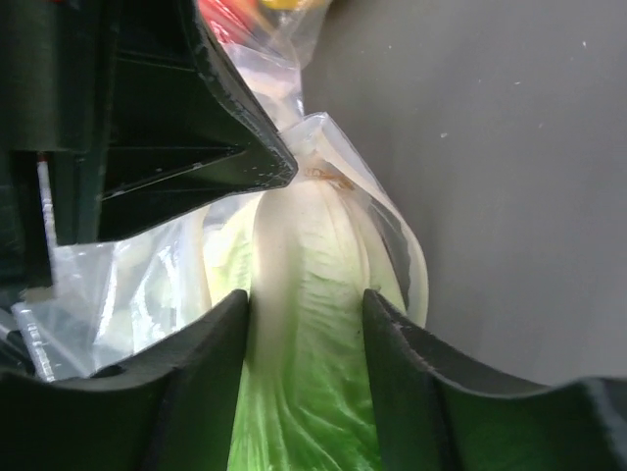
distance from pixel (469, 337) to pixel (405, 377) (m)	0.149
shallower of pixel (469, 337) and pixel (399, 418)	pixel (399, 418)
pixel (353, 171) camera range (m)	0.149
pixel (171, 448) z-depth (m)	0.062
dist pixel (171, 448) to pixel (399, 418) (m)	0.041
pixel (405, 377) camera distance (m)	0.068
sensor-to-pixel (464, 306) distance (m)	0.201
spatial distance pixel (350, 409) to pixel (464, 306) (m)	0.103
